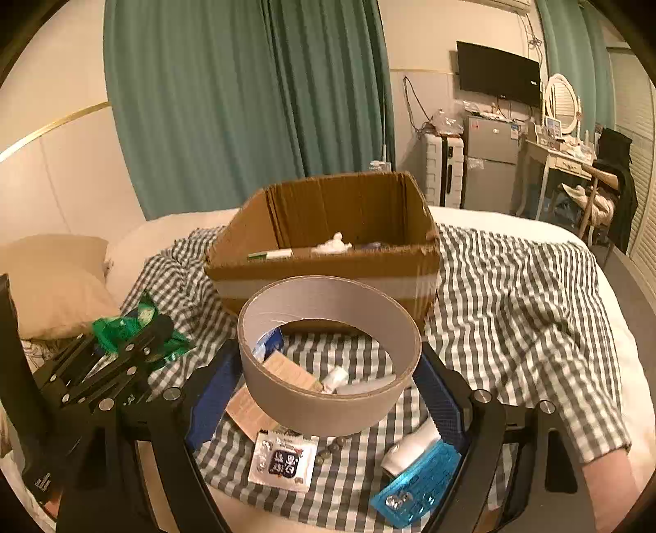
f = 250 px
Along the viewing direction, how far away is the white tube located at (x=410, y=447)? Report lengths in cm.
19 cm

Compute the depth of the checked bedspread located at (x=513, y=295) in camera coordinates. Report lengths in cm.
31 cm

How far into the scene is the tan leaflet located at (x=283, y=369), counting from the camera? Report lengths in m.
0.28 m

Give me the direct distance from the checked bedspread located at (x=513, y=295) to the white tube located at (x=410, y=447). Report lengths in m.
0.27 m

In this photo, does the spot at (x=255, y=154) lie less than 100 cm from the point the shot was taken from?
Nope

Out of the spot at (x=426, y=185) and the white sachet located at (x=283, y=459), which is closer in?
The white sachet located at (x=283, y=459)

